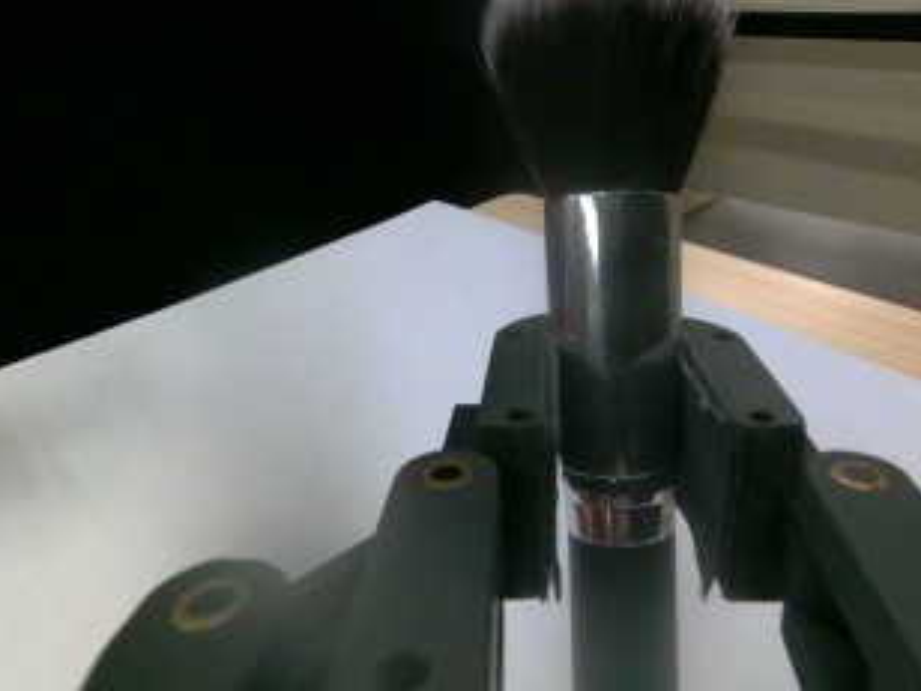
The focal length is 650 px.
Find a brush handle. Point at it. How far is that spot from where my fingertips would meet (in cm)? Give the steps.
Where the fingertips would meet: at (606, 368), depth: about 11.2 cm
Brush handle: at (620, 575), depth: about 8.1 cm
Forward = object depth - fingertip depth = 8.1 - 11.2 = -3.1 cm
Right of the fingertips: about -0.1 cm
Down from the fingertips: about 2.4 cm
Straight-line distance = sqrt(forward^2 + right^2 + down^2) = sqrt((-3.1)^2 + (-0.1)^2 + 2.4^2) = 3.9 cm
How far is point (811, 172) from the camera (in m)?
1.485
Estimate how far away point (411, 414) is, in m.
0.371
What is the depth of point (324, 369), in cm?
41.9
